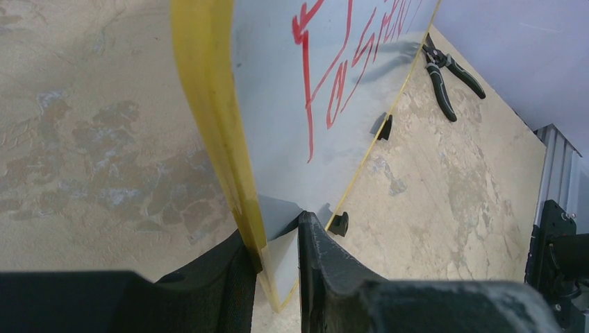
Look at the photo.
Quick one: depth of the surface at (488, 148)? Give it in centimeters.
roughly 50.2 cm
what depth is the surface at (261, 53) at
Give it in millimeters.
roughly 82 mm
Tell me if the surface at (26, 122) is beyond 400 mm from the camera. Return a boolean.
false
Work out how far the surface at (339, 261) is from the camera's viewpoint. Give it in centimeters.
roughly 8.9 cm
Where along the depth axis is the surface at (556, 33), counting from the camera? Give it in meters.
roughly 0.509 m
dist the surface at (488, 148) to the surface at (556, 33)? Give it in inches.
roughly 9.2 in
